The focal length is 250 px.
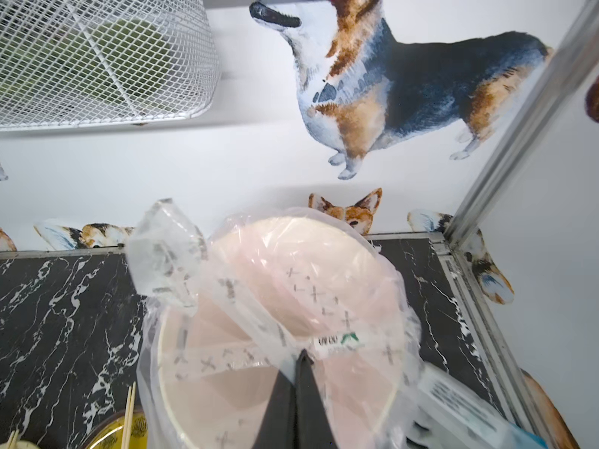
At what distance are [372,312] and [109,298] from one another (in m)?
0.510

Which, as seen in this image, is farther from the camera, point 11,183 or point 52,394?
point 11,183

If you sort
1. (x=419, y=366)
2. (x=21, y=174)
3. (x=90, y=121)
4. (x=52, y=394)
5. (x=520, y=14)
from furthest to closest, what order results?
1. (x=21, y=174)
2. (x=52, y=394)
3. (x=520, y=14)
4. (x=90, y=121)
5. (x=419, y=366)

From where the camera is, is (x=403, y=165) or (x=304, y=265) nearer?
(x=304, y=265)

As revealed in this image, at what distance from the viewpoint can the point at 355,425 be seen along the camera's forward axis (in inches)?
6.17

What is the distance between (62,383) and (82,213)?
0.300 m

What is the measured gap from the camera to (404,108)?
1.256 ft

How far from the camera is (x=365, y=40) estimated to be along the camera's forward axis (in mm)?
321

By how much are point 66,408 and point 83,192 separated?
0.345 meters

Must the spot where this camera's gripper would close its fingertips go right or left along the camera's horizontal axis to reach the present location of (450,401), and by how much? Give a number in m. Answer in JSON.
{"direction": "right", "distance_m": 0.093}

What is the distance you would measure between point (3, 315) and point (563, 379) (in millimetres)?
937

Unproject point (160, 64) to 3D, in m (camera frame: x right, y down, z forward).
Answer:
(-0.127, -0.136, 0.230)

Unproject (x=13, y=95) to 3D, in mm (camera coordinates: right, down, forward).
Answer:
(-256, -107, 224)

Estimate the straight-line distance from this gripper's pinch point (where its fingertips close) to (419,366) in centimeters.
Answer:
11.7

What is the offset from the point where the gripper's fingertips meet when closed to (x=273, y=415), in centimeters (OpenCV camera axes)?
(-0.7, -0.5, -2.8)

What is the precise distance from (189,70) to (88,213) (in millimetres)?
457

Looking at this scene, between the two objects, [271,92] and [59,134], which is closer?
[271,92]

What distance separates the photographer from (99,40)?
8.35 inches

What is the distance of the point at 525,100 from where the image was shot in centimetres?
37.4

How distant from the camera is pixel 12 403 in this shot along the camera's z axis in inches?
14.89

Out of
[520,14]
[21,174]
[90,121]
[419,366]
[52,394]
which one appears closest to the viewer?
[419,366]

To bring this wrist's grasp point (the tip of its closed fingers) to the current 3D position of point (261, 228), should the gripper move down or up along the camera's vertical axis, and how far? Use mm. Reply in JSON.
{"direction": "up", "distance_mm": 47}

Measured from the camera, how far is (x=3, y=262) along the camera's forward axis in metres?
0.545

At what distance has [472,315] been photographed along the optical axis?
45.4 cm

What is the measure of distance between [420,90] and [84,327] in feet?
2.190

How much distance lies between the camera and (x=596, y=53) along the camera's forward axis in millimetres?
305

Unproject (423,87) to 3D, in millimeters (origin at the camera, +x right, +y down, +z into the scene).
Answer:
(177, -182, 362)
